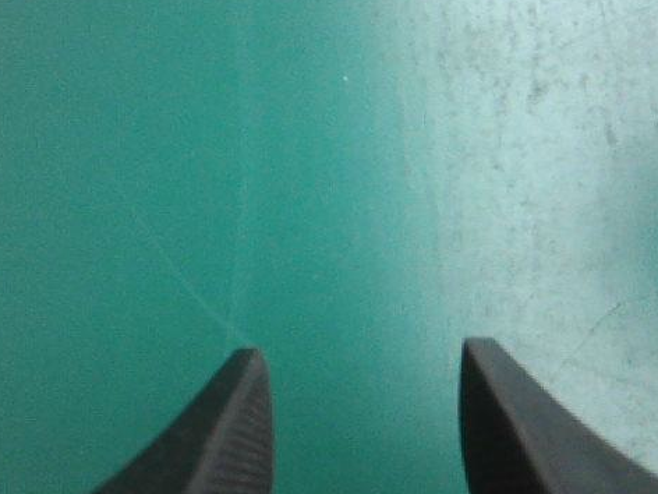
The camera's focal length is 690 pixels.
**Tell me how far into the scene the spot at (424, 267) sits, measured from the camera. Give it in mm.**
Close to 269 millimeters.

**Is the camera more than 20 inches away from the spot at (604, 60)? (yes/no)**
no

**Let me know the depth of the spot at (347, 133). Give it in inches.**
11.5 inches.

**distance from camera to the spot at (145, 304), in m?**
Depth: 0.287 meters.

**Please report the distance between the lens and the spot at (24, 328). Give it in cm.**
29.4 centimeters.

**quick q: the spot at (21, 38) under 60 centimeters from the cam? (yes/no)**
yes

